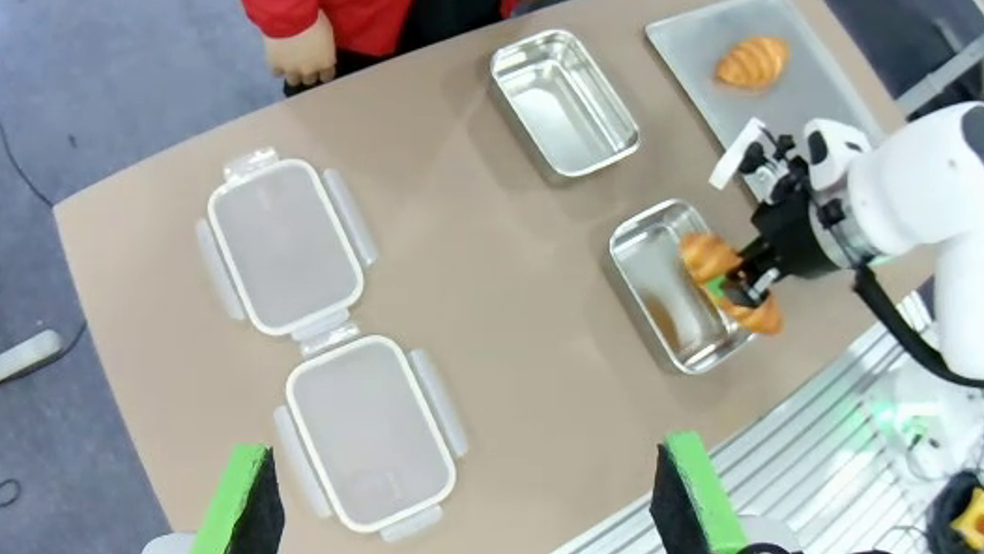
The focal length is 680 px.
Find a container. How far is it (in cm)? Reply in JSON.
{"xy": [565, 113], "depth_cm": 83.2}
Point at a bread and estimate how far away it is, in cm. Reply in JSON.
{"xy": [752, 66], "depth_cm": 86.8}
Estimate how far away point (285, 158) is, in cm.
75.6
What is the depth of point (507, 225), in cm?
77.5
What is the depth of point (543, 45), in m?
0.818
